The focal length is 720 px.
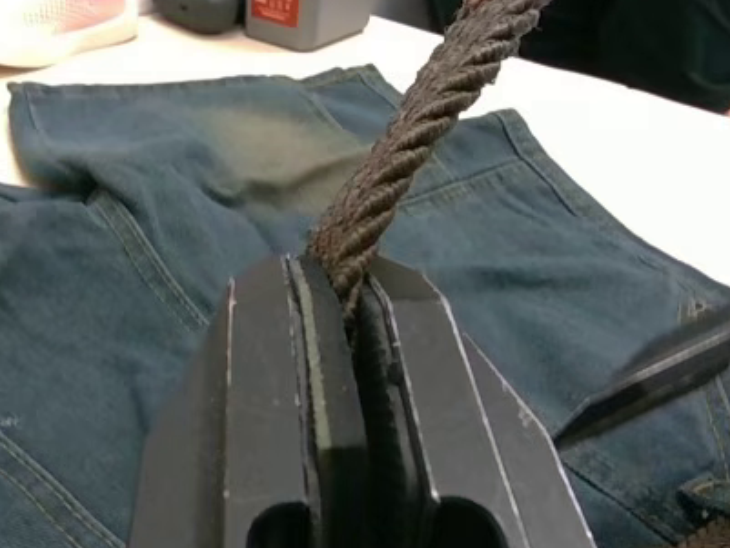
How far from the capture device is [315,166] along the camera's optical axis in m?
0.45

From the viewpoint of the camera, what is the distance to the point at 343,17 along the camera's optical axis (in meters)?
0.71

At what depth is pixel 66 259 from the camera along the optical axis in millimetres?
333

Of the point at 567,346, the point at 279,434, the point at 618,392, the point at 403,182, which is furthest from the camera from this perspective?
the point at 567,346

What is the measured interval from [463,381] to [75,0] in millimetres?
641

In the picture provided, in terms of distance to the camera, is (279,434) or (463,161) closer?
(279,434)

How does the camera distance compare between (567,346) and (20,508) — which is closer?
(20,508)

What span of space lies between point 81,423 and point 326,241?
21.2 cm

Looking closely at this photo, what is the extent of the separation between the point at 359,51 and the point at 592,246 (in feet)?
1.25

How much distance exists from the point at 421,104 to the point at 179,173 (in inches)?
13.61

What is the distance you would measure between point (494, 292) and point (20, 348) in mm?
221

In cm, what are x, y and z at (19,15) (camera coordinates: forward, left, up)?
(57.8, 29.6, 22.1)

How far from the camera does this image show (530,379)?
0.31 metres

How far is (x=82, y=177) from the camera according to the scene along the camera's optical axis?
382mm

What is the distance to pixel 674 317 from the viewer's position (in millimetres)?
355

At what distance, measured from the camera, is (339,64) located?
26.22 inches

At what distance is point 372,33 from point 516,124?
0.32 meters

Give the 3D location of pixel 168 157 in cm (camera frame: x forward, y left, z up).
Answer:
(42.9, 12.1, 7.2)

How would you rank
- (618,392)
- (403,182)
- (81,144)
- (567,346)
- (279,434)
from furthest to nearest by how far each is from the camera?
(81,144)
(567,346)
(618,392)
(403,182)
(279,434)

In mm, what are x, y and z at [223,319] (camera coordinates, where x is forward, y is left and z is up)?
(73, 15, -5)

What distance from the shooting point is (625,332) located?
0.34 metres

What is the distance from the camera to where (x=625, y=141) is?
1.889ft

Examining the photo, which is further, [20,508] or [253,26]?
[253,26]
